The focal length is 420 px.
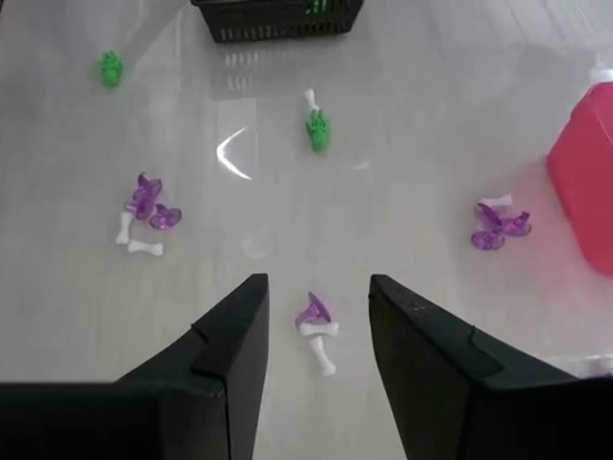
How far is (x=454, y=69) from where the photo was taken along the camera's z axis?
0.384 meters

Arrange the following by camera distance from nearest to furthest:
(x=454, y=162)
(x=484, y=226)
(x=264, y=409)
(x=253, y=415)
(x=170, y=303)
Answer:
(x=253, y=415)
(x=264, y=409)
(x=170, y=303)
(x=484, y=226)
(x=454, y=162)

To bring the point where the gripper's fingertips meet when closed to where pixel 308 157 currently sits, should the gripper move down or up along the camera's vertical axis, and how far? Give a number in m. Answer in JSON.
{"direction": "up", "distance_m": 0.075}

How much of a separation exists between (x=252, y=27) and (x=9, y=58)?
0.229m

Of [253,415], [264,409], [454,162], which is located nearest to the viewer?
[253,415]

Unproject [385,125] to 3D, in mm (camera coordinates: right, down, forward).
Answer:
(65, -87, 351)

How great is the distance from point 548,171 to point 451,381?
0.325m

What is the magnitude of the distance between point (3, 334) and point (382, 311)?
277 mm

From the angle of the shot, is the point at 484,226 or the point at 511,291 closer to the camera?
the point at 511,291

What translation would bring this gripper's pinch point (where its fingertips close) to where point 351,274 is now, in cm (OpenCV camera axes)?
(2.5, 1.3, 18.2)

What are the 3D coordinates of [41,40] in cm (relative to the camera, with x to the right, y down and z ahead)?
(-25.4, -18.2, 38.4)

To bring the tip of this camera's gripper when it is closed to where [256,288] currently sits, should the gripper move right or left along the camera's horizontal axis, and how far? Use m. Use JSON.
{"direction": "left", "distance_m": 0.018}

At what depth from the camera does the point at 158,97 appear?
1.168 ft

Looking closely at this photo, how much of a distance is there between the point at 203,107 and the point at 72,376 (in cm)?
22.7

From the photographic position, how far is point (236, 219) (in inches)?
12.06

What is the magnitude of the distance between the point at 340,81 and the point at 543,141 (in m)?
0.178

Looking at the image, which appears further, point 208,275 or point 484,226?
point 484,226

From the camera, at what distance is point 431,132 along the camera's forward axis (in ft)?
1.150

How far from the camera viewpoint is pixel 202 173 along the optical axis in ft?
1.060

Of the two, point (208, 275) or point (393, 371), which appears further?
point (208, 275)

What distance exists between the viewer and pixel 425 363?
7.5 cm

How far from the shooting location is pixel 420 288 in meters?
0.289

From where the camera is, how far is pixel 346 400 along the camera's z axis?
0.255 m

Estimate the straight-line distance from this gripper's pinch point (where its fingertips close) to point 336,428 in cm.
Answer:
17.1

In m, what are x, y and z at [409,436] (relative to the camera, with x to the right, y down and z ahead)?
(0.020, 0.041, 0.083)

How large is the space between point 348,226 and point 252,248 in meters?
0.072

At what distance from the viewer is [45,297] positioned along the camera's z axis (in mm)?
274
